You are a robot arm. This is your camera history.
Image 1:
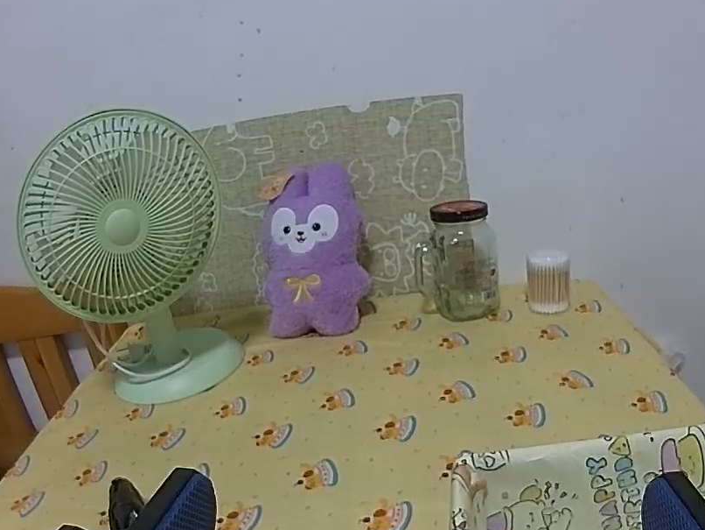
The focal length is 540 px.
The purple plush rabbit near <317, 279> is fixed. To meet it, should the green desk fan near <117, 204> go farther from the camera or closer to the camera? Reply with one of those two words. farther
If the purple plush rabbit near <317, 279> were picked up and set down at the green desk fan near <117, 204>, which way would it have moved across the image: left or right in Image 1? left
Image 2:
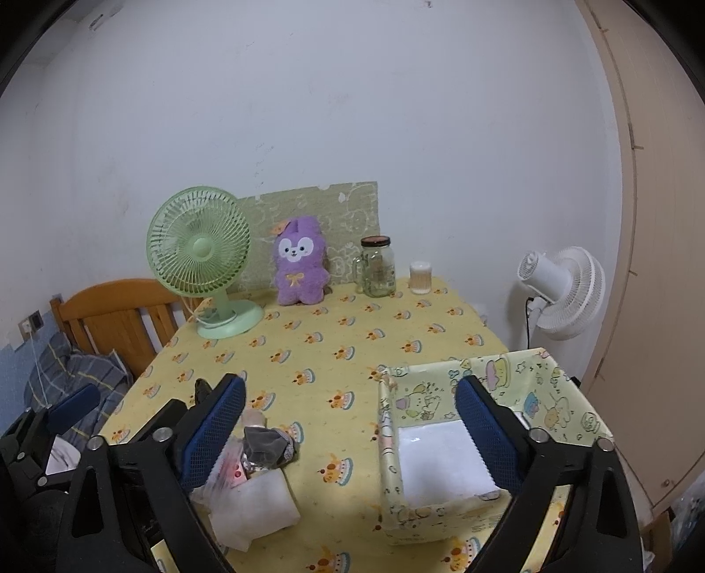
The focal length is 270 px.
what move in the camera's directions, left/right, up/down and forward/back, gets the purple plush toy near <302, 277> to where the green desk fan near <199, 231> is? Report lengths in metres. left 0.160 meters, then up 0.069 meters, then back 0.216 meters
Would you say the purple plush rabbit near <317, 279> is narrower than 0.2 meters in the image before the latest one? yes
